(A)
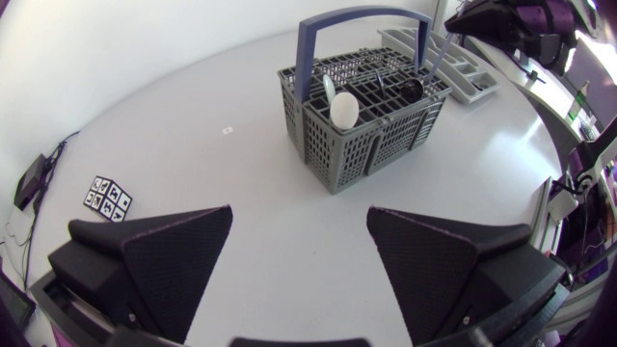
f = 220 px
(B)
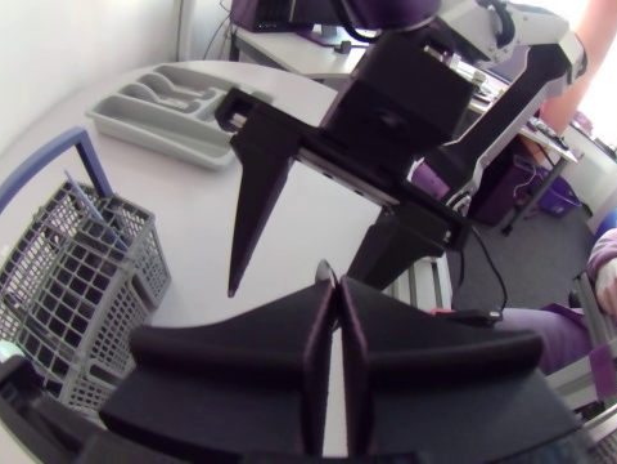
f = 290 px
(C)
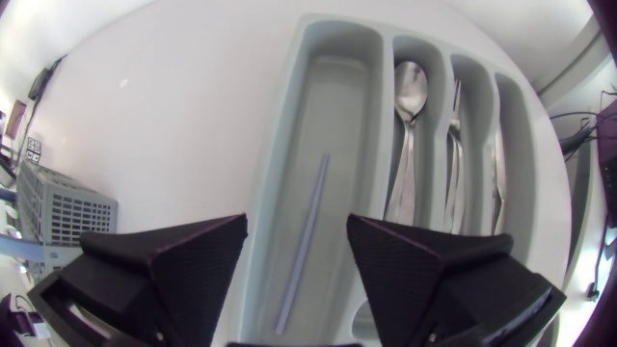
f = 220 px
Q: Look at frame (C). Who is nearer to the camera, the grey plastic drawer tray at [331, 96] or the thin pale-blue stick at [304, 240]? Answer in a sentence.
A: It's the thin pale-blue stick.
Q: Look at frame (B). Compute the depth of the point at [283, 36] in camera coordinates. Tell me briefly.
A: About 1117 mm.
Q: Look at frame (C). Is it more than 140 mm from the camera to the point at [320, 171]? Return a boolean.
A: true
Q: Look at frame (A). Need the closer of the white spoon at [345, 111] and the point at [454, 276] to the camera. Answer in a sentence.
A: The point at [454, 276] is closer to the camera.
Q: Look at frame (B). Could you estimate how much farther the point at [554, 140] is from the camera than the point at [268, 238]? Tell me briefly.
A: By about 793 mm.
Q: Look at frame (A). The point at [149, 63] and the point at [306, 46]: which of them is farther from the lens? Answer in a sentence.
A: The farther one is the point at [149, 63].
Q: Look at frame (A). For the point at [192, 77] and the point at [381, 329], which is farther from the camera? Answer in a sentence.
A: The farther one is the point at [192, 77].
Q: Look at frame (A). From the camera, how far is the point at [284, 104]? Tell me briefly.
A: Around 316 mm.
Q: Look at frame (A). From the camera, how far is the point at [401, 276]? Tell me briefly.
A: Roughly 70 mm from the viewpoint.
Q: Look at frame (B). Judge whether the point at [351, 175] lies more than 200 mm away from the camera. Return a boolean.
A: false
